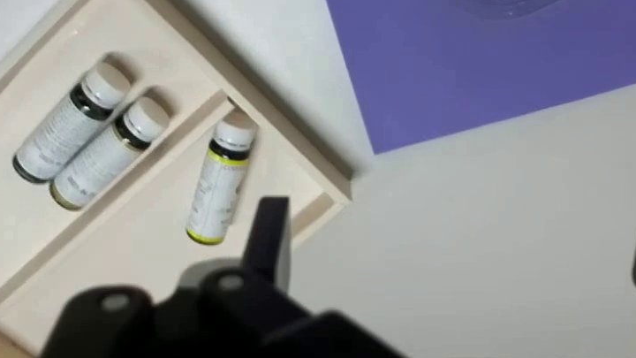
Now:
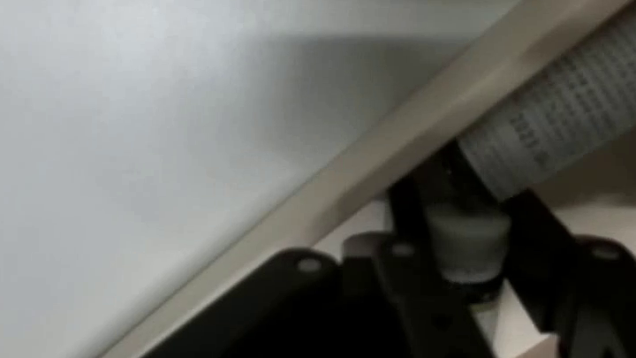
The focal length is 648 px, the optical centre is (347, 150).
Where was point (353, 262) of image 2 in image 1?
on the gripper
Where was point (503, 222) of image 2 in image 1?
moved
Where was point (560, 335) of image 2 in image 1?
on the gripper
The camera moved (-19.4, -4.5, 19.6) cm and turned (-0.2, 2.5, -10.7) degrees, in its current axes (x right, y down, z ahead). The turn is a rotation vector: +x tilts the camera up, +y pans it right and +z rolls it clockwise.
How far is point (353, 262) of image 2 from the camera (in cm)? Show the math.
Same point in image 1: it moves with the camera, so can't triangulate
Depth ≈ 13.0 cm
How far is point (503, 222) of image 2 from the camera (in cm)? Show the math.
Same point in image 1: it moved, so can't triangulate
Depth ≈ 14.7 cm
